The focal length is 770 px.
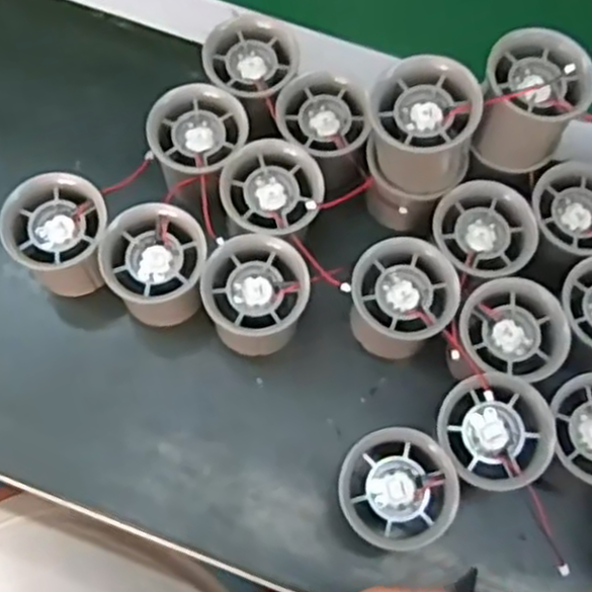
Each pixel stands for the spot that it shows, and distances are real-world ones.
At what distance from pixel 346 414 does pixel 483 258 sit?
0.116 m

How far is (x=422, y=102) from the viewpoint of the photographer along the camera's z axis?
1.314 feet

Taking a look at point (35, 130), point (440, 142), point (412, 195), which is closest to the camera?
point (440, 142)

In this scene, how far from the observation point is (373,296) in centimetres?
41.2

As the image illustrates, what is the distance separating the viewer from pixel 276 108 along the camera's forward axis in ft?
1.453

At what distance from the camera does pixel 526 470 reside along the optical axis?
381mm

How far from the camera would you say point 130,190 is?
0.467 meters

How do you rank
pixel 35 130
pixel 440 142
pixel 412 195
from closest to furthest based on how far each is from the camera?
pixel 440 142 → pixel 412 195 → pixel 35 130

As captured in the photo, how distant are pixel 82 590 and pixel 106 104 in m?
0.342

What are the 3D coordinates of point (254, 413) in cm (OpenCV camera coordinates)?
(-2.4, 6.7, 43.8)

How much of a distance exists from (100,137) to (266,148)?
0.130 m

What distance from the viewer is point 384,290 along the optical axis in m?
0.417

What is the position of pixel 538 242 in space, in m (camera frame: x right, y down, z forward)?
(0.133, -0.029, 0.419)

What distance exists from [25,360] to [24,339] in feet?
0.041

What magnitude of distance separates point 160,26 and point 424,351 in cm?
28.6

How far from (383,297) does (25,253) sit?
0.638 feet

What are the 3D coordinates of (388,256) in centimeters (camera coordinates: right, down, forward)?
(5.0, -2.1, 41.7)

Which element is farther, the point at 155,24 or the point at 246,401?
the point at 155,24

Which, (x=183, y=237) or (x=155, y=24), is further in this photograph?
(x=155, y=24)

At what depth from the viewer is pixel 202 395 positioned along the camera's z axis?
1.444 ft

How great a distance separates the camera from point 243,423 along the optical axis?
436 mm

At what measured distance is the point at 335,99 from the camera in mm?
449
